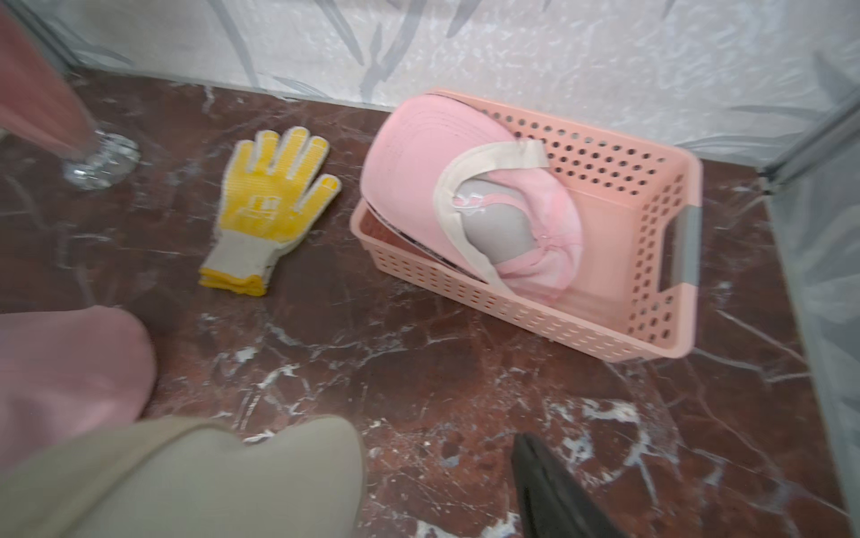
> Which way should the camera pan to push the pink basket at (x=622, y=314) out of the frame as quickly as possible: left or right?
left
> To drop the pink basket at (x=622, y=314) out of the shot soonest, which way should the camera pan, left or right?
left
> In the camera's view, shifting the gripper which way, right or left, would widen the sideways gap to the yellow glove?
right
> Which of the pink baseball cap at (x=440, y=144) or the yellow glove could be slid left, as the camera sees it, without getting any closer to the other?
the yellow glove
